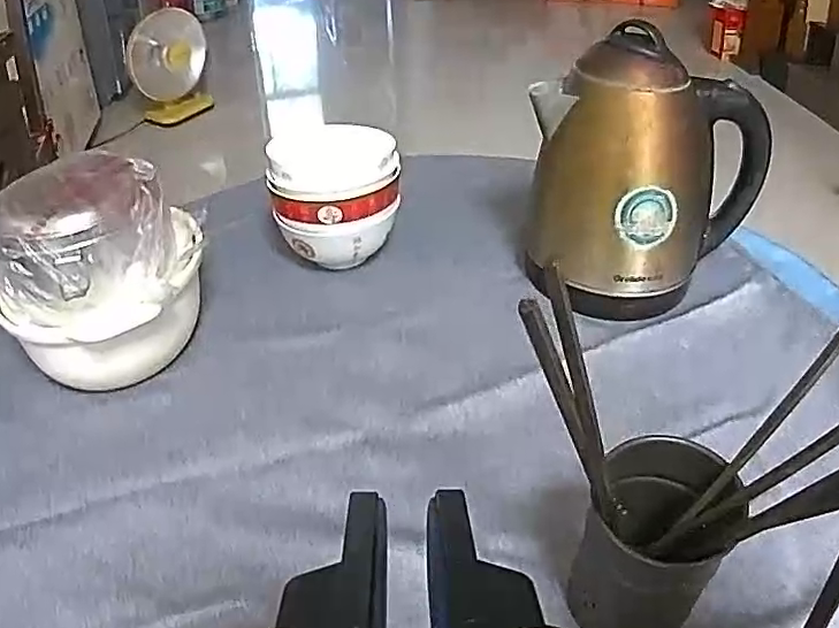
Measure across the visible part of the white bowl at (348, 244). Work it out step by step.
Physical size ≈ 9.0 cm
Edges: (289, 245), (390, 230)
Size in pixels = √((390 - 289)² + (245 - 230)²) = 102 px
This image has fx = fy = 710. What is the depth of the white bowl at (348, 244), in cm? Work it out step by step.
Depth = focal length × physical size / size in pixels = 710 × 9.0 / 102 = 62.6 cm
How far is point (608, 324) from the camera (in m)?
0.57
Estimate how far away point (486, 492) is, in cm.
44.6
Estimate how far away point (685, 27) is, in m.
3.39
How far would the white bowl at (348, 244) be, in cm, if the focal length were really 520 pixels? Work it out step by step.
Depth = focal length × physical size / size in pixels = 520 × 9.0 / 102 = 45.9 cm
